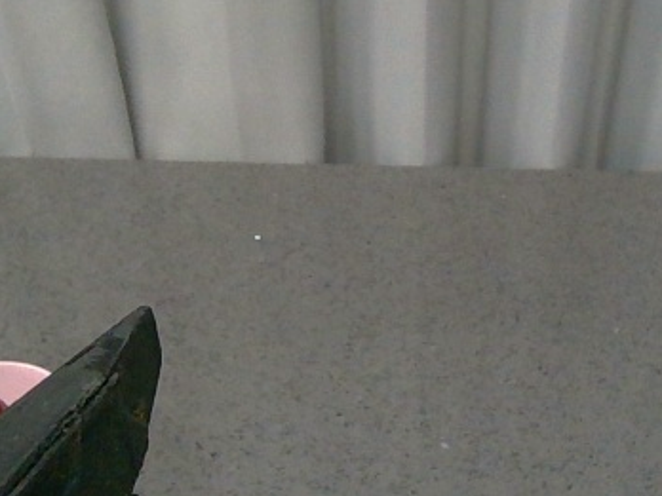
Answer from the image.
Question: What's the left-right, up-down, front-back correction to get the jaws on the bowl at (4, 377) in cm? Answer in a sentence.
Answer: You'd move 22.6 centimeters to the left, 24.8 centimeters down and 22.7 centimeters forward.

